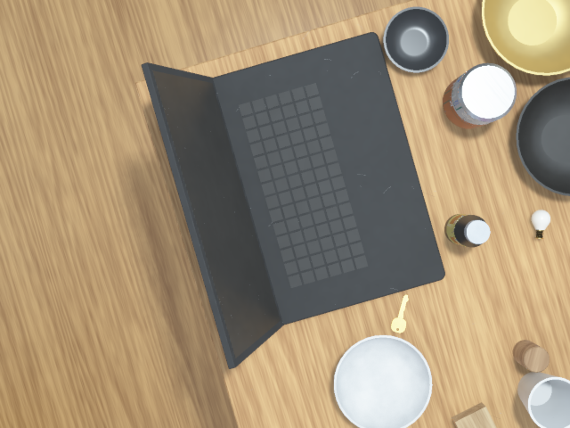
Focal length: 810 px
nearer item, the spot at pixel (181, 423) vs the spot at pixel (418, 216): The spot at pixel (418, 216).
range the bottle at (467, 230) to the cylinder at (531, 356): 204mm.
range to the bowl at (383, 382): 1126mm.
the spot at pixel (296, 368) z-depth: 1130mm.
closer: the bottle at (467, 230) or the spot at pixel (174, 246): The bottle at (467, 230).
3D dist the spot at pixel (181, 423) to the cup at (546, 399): 1088mm.
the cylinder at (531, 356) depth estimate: 1076mm.
